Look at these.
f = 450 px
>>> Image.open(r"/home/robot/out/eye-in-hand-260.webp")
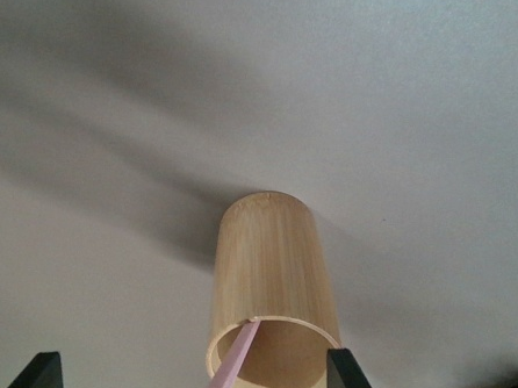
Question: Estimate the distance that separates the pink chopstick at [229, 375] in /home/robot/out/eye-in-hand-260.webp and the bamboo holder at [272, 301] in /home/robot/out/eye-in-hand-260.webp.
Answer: 0.065 m.

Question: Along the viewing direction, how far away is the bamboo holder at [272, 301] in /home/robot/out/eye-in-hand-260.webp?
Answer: 0.247 m.

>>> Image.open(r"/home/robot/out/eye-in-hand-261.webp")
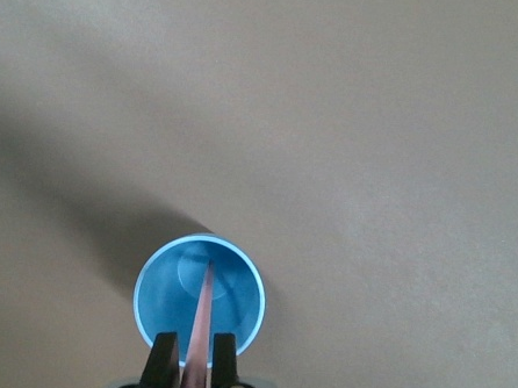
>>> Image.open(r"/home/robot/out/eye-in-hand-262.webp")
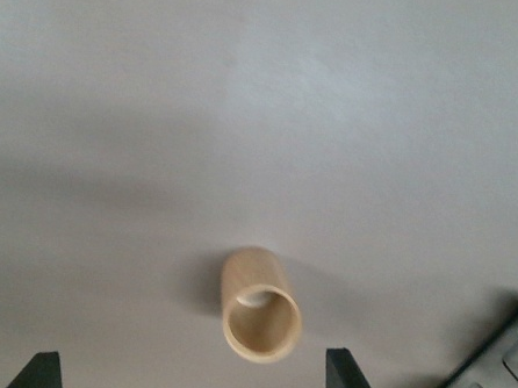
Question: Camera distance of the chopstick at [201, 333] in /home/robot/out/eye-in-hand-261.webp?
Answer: 0.183 m.

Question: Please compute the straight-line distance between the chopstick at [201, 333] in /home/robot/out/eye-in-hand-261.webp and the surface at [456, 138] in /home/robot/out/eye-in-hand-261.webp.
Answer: 0.283 m.

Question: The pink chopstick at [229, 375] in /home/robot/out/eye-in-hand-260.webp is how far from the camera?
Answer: 0.188 m.

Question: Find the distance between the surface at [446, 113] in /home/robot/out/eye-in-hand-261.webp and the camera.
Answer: 0.373 m.

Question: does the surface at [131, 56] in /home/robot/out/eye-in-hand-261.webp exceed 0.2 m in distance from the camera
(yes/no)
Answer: Yes.

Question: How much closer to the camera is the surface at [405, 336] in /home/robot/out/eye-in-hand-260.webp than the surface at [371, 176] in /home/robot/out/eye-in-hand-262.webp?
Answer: 0.127 m.

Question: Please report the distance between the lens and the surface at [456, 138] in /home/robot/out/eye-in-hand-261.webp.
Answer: 0.374 m.

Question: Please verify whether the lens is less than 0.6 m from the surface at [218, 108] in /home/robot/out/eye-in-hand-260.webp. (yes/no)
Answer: Yes.

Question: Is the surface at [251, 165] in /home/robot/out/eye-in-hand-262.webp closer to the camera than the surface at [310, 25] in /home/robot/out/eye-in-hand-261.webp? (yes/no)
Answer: No.

